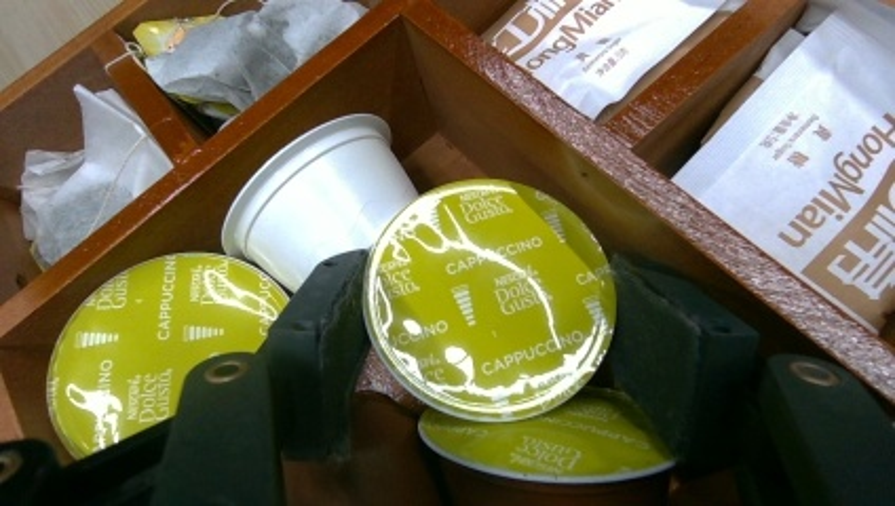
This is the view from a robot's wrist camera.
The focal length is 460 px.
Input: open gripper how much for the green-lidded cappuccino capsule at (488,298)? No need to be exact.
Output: 5 cm
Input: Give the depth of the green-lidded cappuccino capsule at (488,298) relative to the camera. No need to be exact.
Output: 8 cm
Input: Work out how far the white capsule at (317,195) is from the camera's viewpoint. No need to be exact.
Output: 10 cm
